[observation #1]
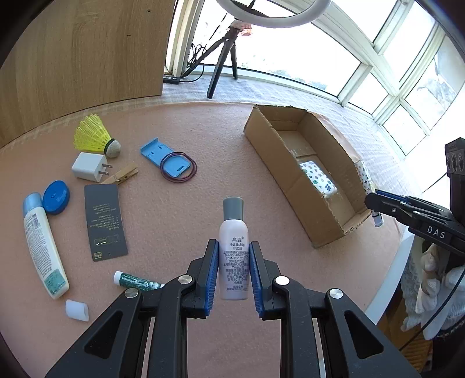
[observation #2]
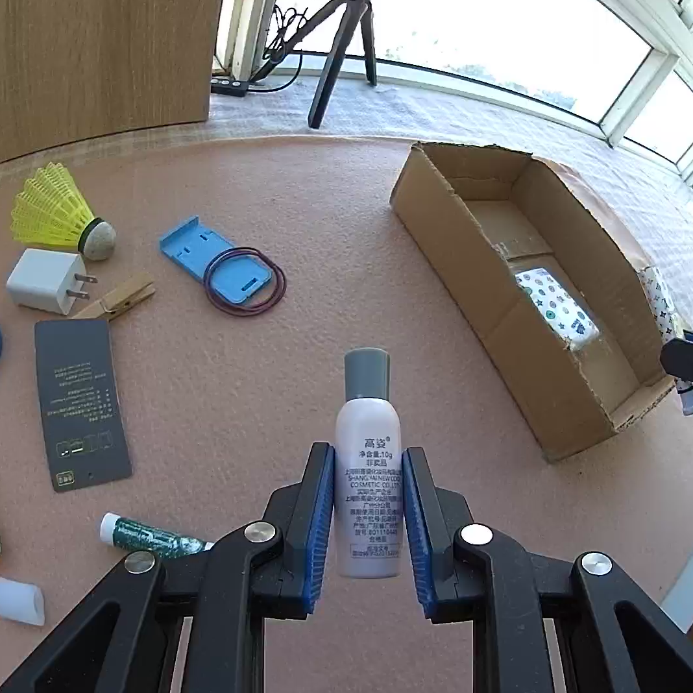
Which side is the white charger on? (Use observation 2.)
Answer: left
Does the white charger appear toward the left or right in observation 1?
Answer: left
